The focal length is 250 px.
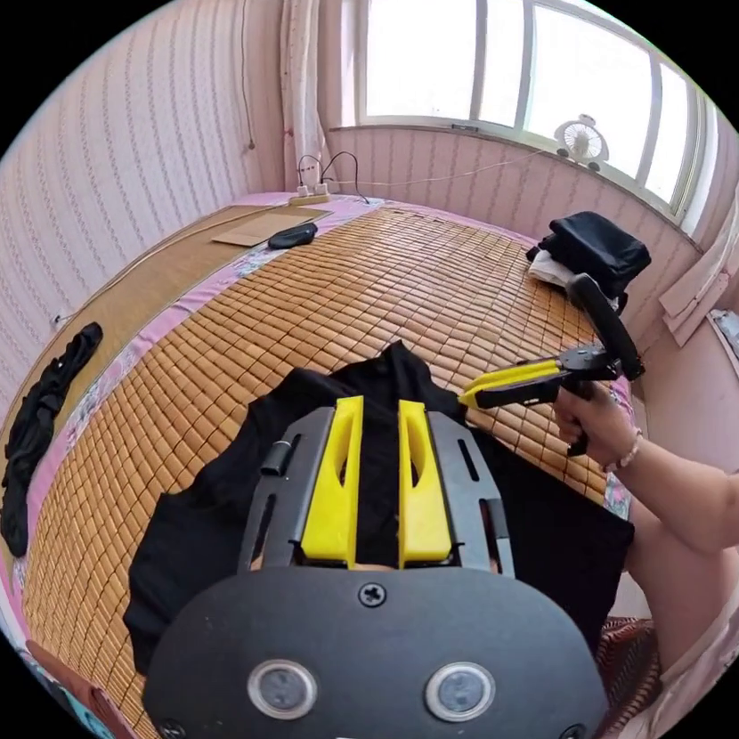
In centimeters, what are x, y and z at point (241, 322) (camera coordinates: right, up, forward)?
(-27.7, 10.6, 50.6)

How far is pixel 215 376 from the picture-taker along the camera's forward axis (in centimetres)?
40.9

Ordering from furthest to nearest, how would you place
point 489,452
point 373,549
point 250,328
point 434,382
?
point 250,328
point 434,382
point 489,452
point 373,549

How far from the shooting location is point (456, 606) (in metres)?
0.036

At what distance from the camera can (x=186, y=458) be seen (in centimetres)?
31.2

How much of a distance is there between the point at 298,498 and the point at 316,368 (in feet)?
1.137

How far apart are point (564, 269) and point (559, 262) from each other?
1.04 inches

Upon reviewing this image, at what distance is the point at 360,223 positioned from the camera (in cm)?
86.9

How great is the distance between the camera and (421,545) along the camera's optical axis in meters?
0.056

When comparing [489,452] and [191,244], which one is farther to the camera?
[191,244]

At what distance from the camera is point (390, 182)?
1528mm

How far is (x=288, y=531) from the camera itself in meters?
0.059

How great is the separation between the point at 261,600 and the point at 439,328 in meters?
0.472

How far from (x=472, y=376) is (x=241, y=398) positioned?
0.376 meters

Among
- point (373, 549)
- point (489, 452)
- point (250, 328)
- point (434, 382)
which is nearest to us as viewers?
point (373, 549)

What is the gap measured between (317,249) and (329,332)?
0.400 m

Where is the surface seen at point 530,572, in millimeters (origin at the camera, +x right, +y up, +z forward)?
(190, -235, 195)

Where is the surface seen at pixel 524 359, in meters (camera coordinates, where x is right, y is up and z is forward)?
(0.286, 0.025, 0.410)

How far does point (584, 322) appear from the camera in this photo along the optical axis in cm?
49.1

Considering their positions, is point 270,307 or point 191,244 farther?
point 191,244

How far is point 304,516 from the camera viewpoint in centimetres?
6.4

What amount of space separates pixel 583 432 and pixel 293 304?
1.837ft

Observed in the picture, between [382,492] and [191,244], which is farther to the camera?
[191,244]
